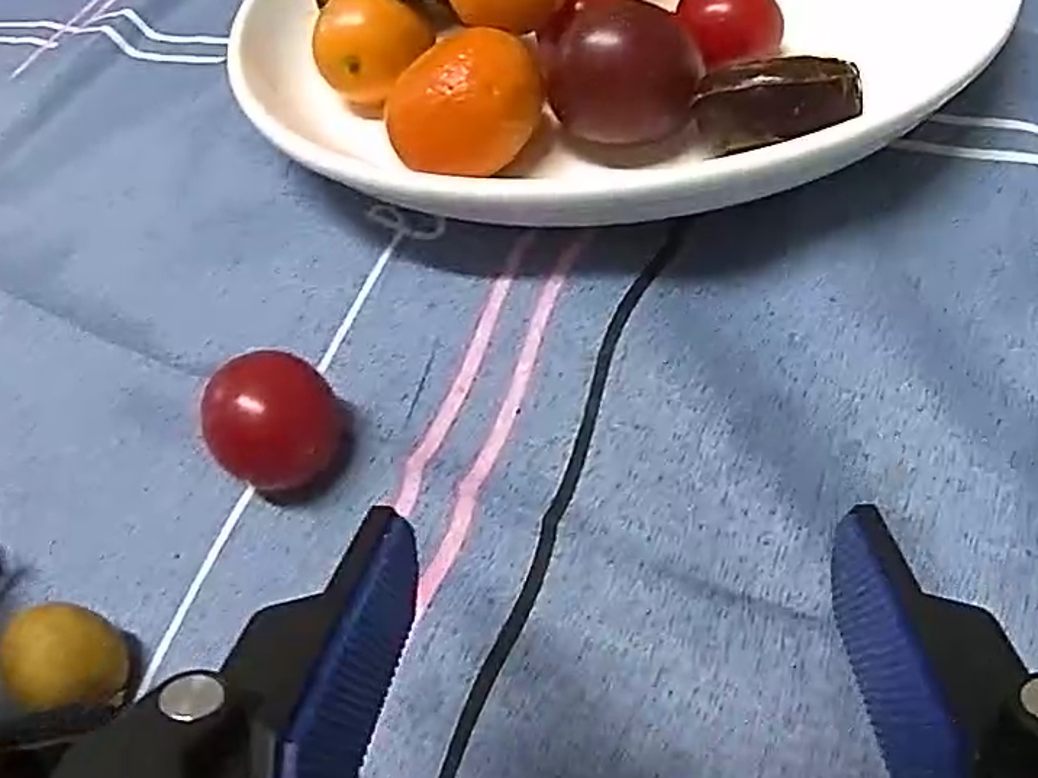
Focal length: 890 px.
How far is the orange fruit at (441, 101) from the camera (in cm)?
22.5
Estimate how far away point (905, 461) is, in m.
0.170
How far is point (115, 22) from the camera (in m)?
0.344
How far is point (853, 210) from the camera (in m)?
0.219
